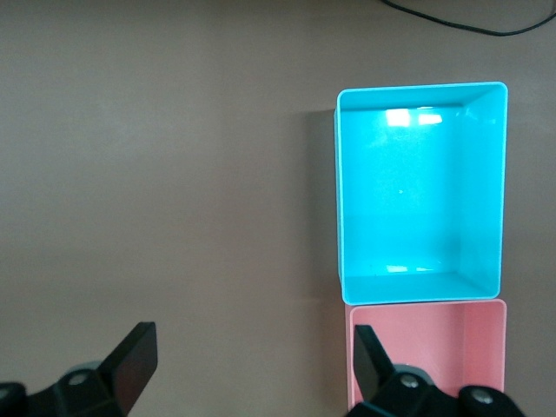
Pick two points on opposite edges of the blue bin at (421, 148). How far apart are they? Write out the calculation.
Actual size ~ 32.1 cm
Edges: (420, 86), (426, 300)
Size in the image = sqrt((426 - 420)**2 + (300 - 86)**2) = 214 px
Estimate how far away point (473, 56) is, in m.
0.557
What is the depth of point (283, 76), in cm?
56.7
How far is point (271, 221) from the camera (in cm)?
59.7
